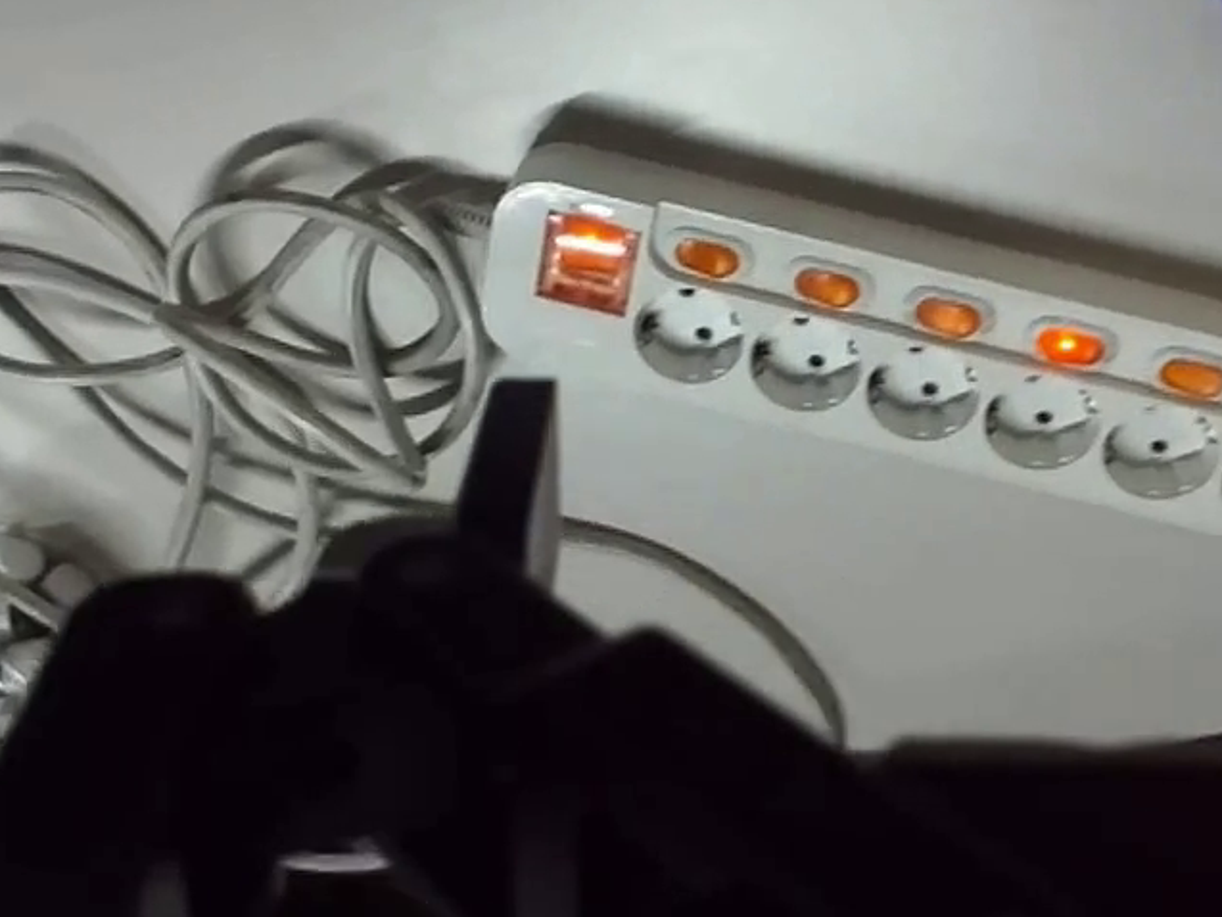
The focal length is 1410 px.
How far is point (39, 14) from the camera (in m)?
0.519
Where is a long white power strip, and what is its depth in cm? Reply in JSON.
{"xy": [1084, 382], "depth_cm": 48.1}
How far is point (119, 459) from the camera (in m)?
0.613
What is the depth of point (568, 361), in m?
0.508
